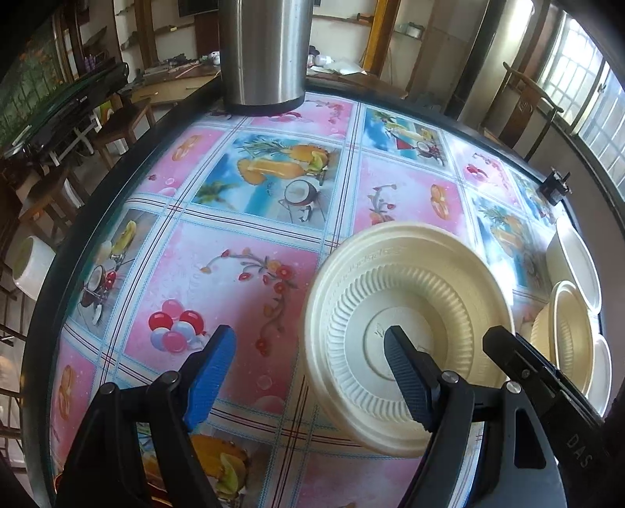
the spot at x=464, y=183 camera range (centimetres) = 25.7
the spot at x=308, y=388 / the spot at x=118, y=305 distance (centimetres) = 15.9
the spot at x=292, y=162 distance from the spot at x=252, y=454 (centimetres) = 25.7
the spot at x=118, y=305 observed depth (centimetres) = 14.5
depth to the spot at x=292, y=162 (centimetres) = 23.4
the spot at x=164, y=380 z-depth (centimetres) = 6.8
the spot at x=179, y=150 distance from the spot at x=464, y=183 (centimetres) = 36.1
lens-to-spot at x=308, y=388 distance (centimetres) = 14.1
